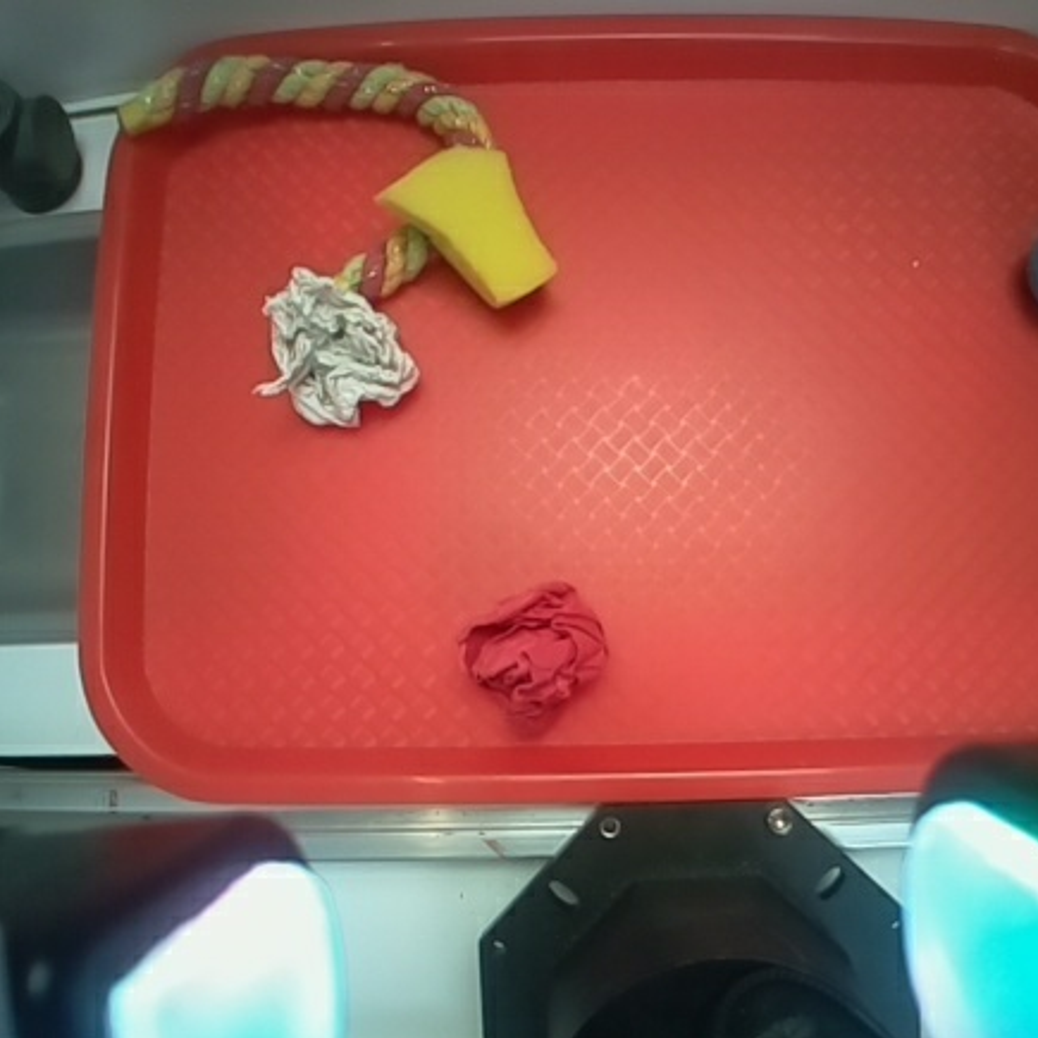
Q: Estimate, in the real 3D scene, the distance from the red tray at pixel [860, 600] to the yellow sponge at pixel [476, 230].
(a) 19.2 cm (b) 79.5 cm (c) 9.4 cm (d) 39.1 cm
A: a
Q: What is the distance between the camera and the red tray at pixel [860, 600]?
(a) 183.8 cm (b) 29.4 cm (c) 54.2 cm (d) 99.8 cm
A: b
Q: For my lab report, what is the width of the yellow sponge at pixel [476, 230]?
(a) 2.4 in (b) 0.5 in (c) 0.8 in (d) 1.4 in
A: d
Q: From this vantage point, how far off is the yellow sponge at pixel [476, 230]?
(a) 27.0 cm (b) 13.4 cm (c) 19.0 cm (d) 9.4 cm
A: a
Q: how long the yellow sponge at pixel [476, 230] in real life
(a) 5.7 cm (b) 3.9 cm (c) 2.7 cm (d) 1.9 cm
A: a
